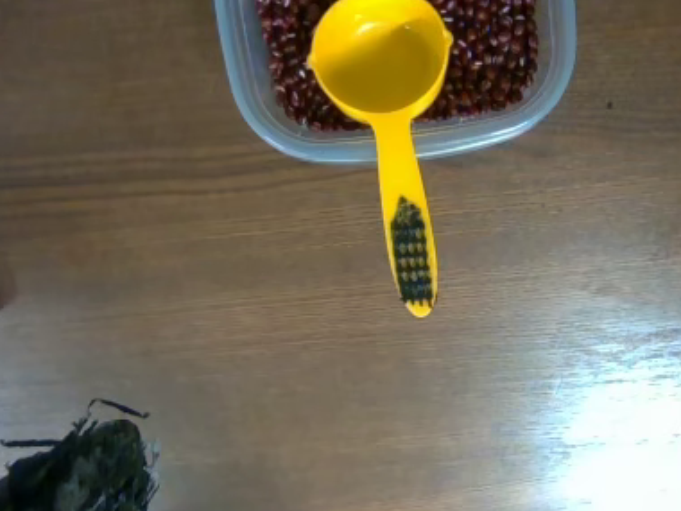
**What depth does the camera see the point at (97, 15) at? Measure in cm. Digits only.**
34.9

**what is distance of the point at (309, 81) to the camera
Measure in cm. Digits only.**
29.6

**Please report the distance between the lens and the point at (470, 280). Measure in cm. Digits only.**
35.5

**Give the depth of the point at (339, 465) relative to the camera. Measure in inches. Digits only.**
15.7

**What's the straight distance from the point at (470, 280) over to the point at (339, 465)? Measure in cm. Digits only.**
15.5

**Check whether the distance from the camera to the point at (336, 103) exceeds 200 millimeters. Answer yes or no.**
Yes.

